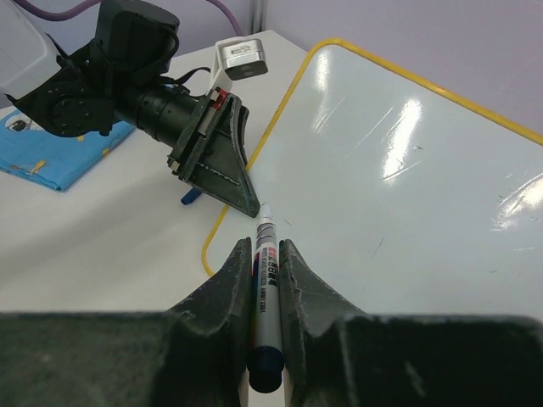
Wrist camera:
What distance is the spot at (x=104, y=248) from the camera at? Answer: Roughly 0.450 m from the viewpoint.
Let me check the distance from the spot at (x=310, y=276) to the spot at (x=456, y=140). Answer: About 0.236 m apart.
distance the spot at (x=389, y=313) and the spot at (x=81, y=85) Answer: Roughly 0.338 m.
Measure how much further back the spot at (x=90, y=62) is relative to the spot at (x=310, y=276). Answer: 0.245 m.
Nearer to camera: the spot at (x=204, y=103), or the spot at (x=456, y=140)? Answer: The spot at (x=456, y=140) is closer to the camera.
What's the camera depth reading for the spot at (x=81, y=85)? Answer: 0.327 m.
